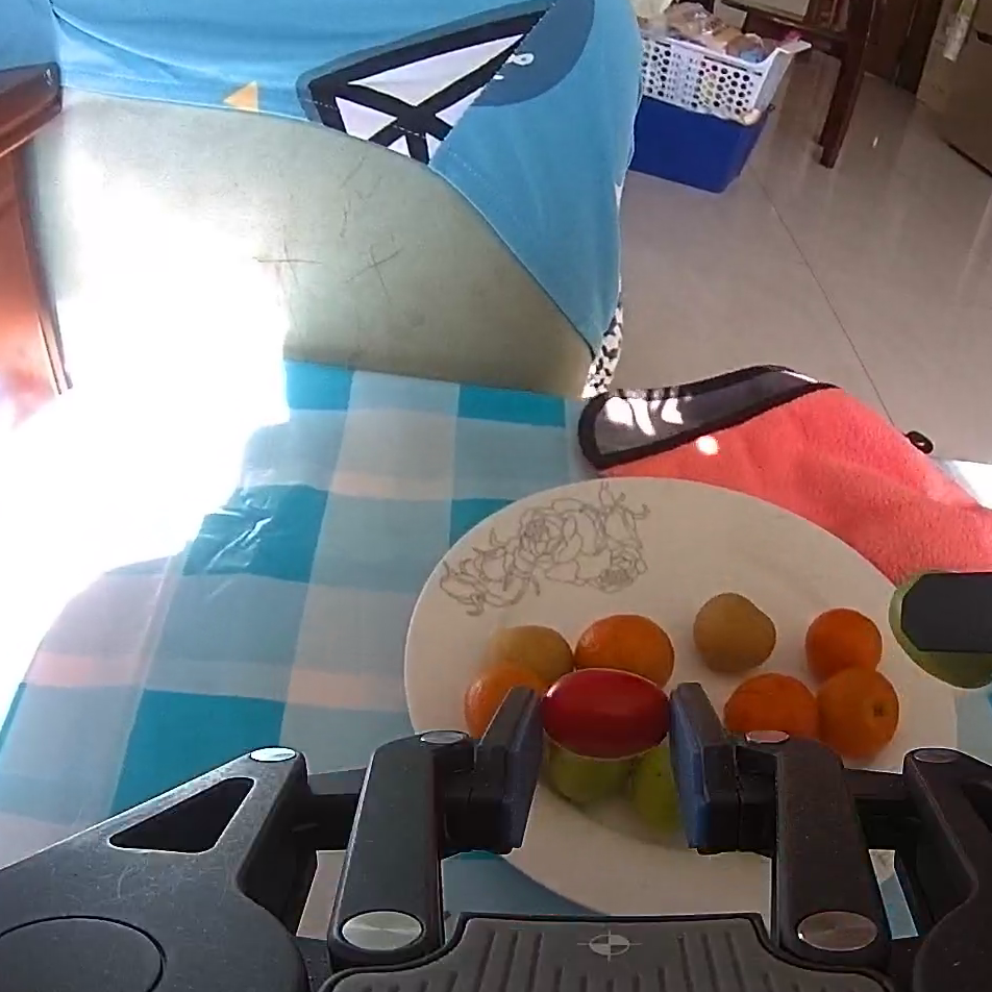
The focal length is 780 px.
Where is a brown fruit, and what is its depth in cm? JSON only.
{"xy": [735, 636], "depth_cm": 28.2}
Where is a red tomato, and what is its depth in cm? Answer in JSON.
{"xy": [596, 711], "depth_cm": 13.8}
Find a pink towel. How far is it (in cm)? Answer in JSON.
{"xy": [821, 457], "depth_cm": 38.0}
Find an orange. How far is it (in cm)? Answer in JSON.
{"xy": [857, 701], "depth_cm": 25.6}
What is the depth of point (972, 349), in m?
1.40
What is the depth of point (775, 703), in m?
0.25
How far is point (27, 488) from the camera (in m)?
0.30
